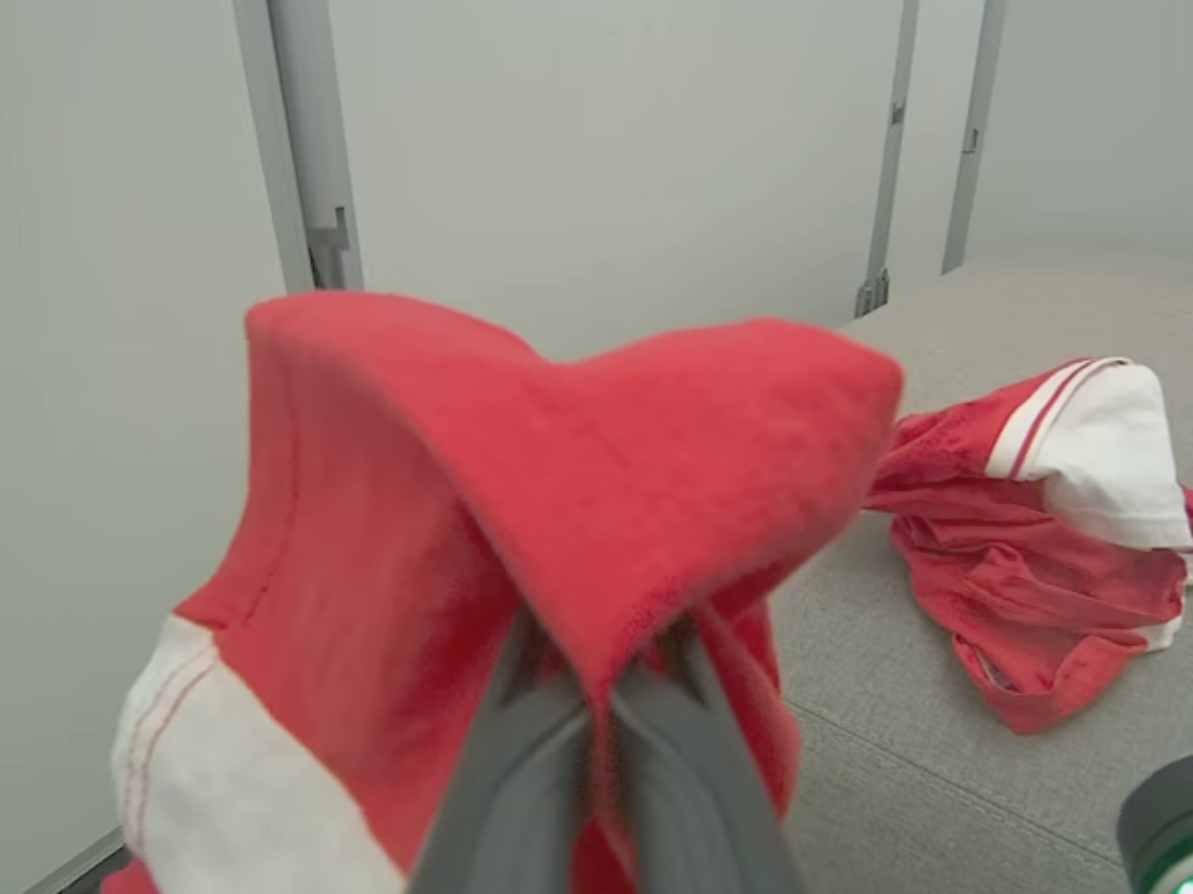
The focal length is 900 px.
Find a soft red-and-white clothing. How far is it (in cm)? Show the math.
Location: (1059, 543)
Edges: (987, 396), (1128, 658)
Size in the image = sqrt((1128 - 987)**2 + (658 - 396)**2) = 298 px
Physical size ~ 14.0 cm
Distance from the camera = focal length * physical size / size in the image = 900 * 14.0 / 298 = 42.3 cm
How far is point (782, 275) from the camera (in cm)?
133.9
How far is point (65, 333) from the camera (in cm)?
57.7
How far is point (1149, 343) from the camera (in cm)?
77.9
